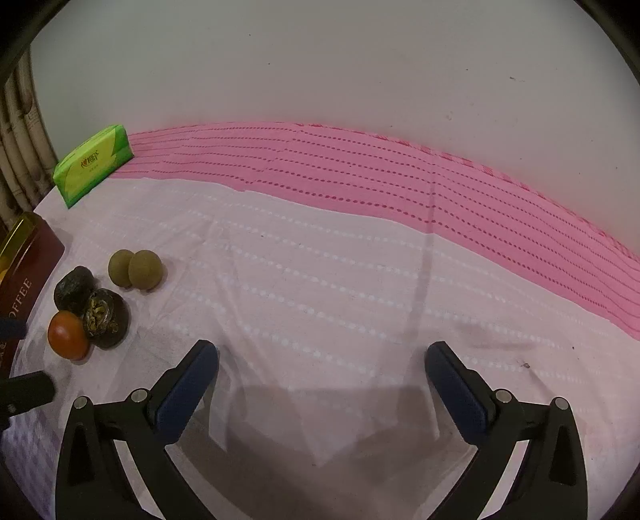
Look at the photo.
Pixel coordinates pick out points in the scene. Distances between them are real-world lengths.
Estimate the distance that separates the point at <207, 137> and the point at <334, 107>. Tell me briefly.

Just about 16.8cm.

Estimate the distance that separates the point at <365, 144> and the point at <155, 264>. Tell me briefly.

Just about 22.5cm.

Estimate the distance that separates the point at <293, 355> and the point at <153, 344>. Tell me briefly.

Just about 8.1cm.

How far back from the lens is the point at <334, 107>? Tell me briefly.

About 24.1cm from the camera.

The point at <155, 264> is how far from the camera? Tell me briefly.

12.8cm.

